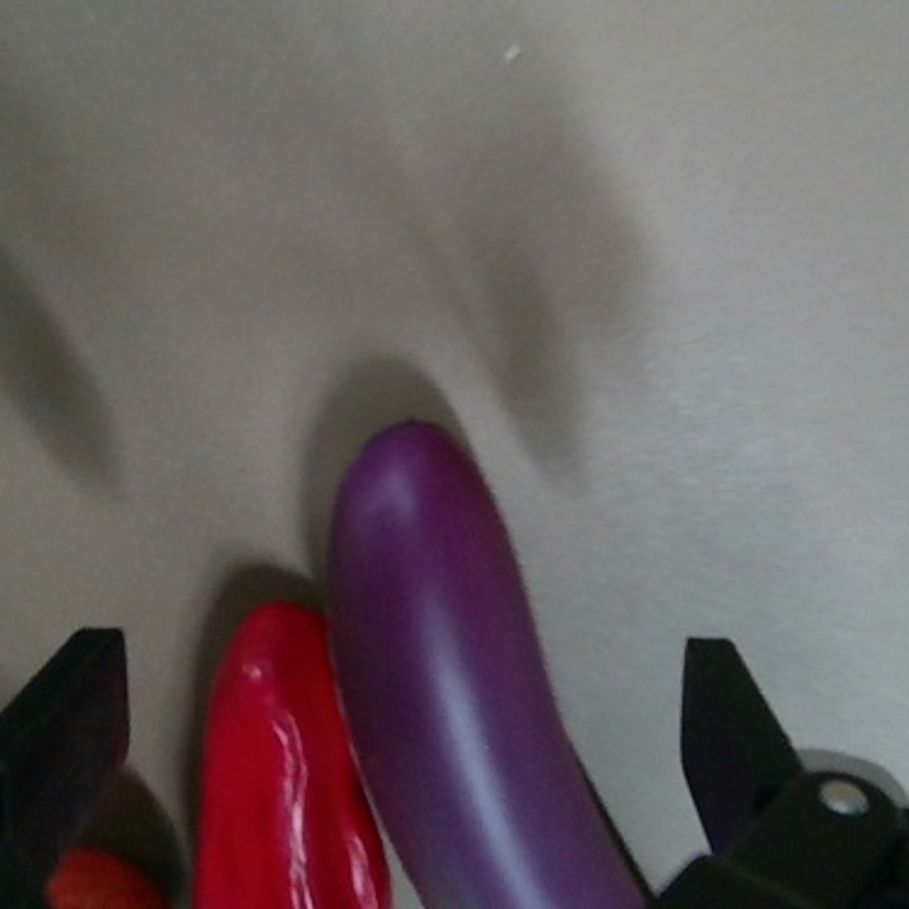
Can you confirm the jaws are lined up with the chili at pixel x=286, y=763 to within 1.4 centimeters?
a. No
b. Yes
a
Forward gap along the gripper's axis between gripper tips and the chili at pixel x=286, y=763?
8 millimeters
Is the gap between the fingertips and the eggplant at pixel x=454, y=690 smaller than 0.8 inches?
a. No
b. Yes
b
